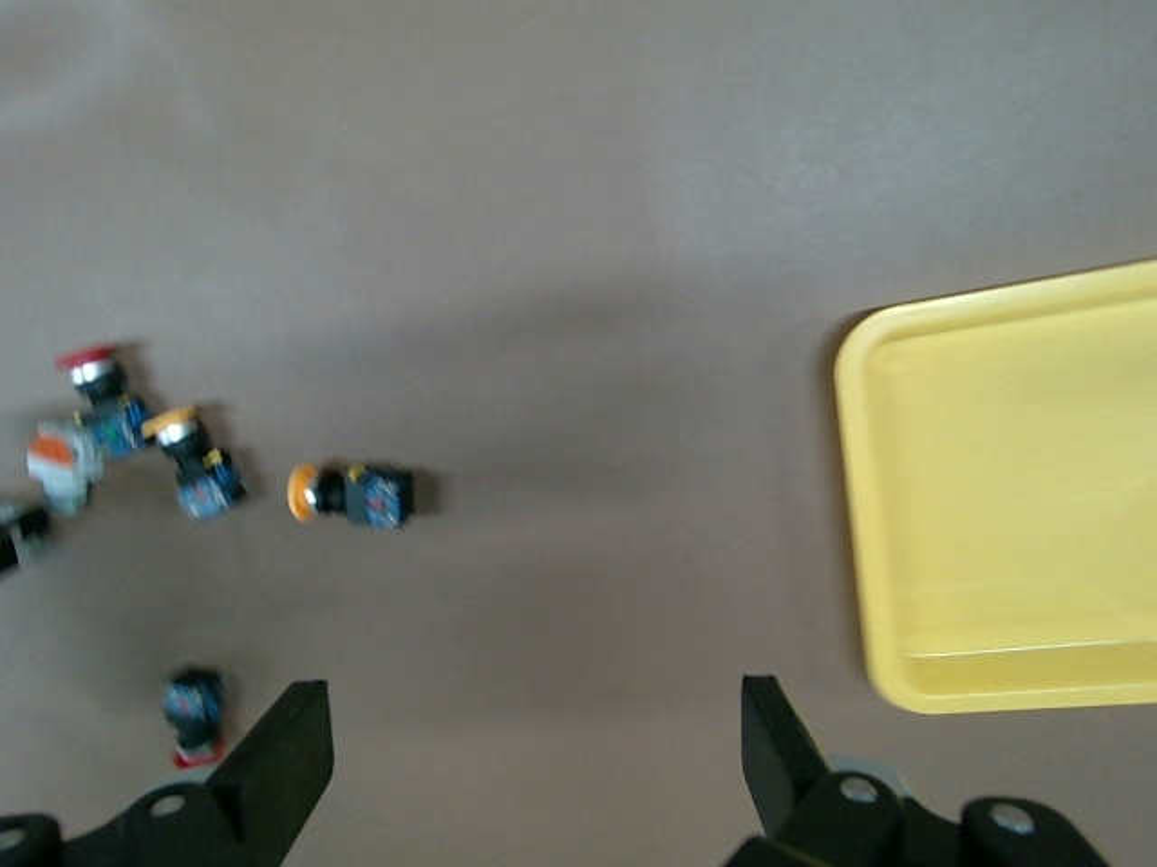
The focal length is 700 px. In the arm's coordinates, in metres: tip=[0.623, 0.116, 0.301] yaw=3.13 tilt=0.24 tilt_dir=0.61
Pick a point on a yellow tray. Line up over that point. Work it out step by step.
Yellow tray: at (998, 407)
Spot straight below the gripper: (654, 409)
Error right in the picture ≈ 0.206 m
Error up in the picture ≈ 0.008 m
Picture right, in the arm's axes = (cos(yaw), sin(yaw)) = (cos(3.13), sin(3.13)) = (-1.000, 0.012)
Picture up, in the arm's axes = (-sin(yaw), cos(yaw)) = (-0.012, -1.000)
Move = error right × picture right + error up × picture up = 0.206 × (-1.000, 0.012) + 0.008 × (-0.012, -1.000) = (-0.206, -0.006) m
New position = tip + move = (0.623, 0.116) + (-0.206, -0.006) = (0.417, 0.110) m
Length of the move = √((-0.206)² + (-0.006)²) = 0.206 m
Lined up already (within 0.02 m)? 0.206 ≥ 0.02, so no
